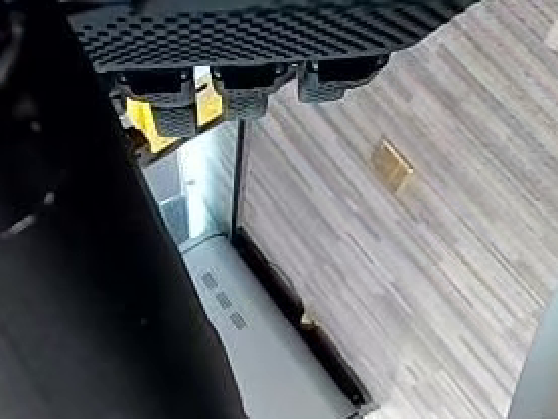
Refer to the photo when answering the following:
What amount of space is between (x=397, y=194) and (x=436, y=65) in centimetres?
38.2

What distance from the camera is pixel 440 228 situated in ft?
4.62

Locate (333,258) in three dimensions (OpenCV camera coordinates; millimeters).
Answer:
(169, 157, 1978)

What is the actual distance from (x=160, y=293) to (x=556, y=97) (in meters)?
1.03

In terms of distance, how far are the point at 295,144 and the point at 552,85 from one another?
888mm

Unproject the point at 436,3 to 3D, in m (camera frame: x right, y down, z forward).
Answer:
(0.017, -0.023, 0.077)

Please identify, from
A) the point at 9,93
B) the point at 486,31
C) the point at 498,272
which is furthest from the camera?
the point at 498,272

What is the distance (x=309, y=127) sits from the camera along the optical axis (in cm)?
168.5

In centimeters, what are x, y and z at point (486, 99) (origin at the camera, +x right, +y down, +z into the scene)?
(33.7, -17.8, 110.7)

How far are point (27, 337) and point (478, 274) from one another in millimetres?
1386

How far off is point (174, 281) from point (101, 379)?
1.5 cm

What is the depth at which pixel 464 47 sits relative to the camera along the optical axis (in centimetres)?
109.3

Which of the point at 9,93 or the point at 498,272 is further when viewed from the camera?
the point at 498,272

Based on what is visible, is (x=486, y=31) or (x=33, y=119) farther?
(x=486, y=31)

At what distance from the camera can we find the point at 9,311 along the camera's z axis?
2.40 inches

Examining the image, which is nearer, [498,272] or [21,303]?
[21,303]

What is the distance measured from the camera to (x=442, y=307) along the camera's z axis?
1.57 m

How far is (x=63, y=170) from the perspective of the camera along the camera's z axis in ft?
0.20

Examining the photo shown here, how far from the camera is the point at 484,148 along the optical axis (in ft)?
3.84

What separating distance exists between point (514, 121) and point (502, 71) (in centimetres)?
8.7

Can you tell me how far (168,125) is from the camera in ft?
0.62

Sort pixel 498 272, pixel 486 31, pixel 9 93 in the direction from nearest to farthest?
pixel 9 93, pixel 486 31, pixel 498 272

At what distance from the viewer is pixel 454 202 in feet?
4.33
